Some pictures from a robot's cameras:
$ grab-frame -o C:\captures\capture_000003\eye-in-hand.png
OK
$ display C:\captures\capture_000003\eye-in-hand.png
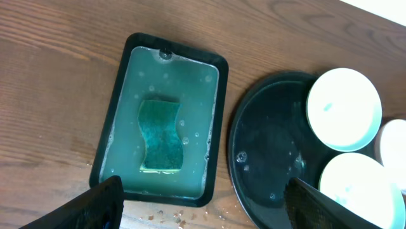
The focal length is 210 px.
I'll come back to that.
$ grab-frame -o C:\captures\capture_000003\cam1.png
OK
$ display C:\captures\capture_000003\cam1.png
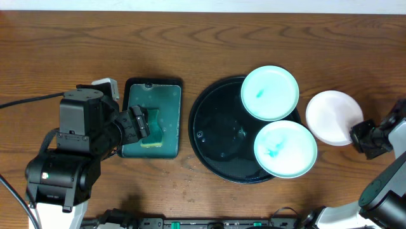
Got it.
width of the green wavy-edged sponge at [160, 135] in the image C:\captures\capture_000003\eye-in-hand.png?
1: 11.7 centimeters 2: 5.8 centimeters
2
